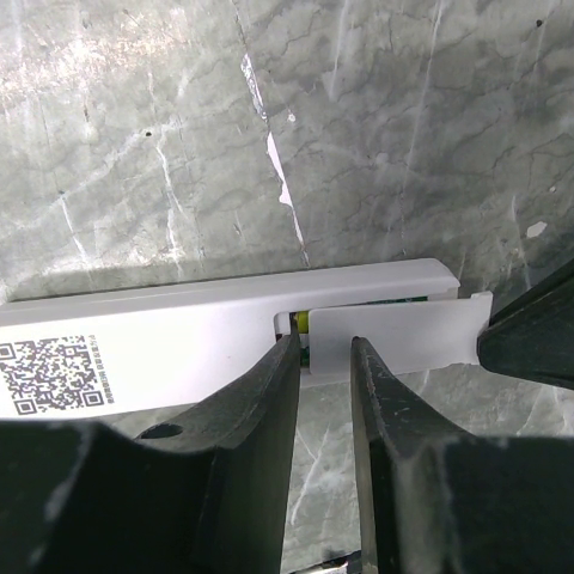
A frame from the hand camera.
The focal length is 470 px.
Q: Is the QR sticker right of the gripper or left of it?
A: left
